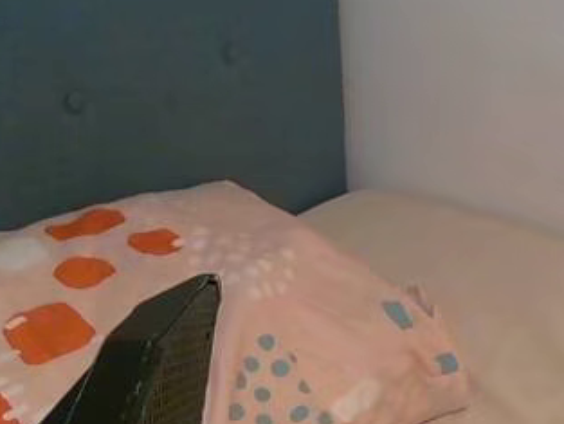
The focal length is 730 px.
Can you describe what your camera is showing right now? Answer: A pink patterned pillow lies on a bed against a dark blue-grey buttoned headboard, with a dark gripper part reaching in from the bottom edge and a pale wall to the right.
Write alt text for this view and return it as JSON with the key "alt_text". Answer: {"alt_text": "A pink pillow with orange, white and blue-grey shapes on a bed, in front of a dark buttoned headboard, with a dark gripper part in the foreground."}
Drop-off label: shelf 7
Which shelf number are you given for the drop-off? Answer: The drop-off is shelf 7.
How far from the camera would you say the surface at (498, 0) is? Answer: The surface at (498, 0) has a depth from the camera of 88.3 centimetres.
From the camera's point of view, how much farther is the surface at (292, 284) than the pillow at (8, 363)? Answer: Taking the pillow at (8, 363) as the reference, the surface at (292, 284) is farther away by 13.6 centimetres.
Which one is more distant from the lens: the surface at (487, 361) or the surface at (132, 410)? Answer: Between the surface at (487, 361) and the surface at (132, 410), the one lying at greater depth is the surface at (487, 361).
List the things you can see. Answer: A patterned pillow, a bed, a buttoned headboard, a pale wall and a dark gripper part.
